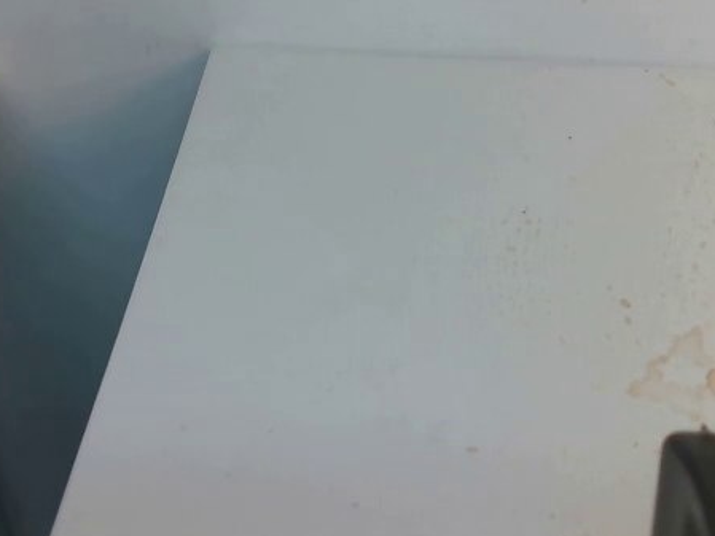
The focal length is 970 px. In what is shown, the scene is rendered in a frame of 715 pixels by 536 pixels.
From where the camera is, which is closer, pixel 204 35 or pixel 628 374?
pixel 628 374

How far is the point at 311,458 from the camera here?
37.8 cm

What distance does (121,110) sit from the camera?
635 millimetres

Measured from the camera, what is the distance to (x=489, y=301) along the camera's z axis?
446 millimetres

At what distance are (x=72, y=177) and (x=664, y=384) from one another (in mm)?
433

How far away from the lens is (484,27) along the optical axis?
58.7 cm

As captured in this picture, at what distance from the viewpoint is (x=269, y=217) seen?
481 mm

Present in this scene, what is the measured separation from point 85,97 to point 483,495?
39.4 centimetres

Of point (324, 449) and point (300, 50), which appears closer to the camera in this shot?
point (324, 449)

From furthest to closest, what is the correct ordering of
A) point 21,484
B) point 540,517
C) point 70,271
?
point 21,484
point 70,271
point 540,517

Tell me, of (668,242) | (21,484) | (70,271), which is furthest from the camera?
(21,484)

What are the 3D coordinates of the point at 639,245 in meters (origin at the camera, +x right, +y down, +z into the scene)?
(0.140, -0.011, 0.481)

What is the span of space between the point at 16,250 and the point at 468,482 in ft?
1.52

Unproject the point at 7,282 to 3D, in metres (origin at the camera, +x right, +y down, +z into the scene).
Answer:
(-0.266, 0.011, 0.742)

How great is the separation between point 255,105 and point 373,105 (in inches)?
2.69

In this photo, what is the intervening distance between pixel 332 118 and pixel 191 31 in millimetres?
115

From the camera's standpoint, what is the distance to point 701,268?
1.540 ft

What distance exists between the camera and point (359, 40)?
1.955 ft

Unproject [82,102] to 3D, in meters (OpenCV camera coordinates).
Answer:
(-0.179, -0.108, 0.631)

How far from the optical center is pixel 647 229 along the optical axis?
48.9cm

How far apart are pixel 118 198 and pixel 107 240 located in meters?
0.04

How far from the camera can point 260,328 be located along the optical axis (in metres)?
0.43

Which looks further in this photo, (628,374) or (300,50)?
(300,50)
